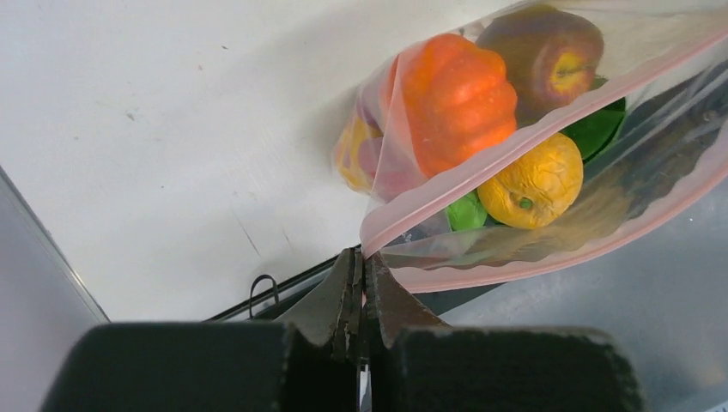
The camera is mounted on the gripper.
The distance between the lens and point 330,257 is 47.6 centimetres.
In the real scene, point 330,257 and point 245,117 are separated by 20.3 centimetres, point to point.
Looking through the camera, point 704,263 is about 49.7 centimetres away.
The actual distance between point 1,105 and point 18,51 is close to 6.9 centimetres.
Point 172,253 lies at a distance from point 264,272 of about 12.1 centimetres.
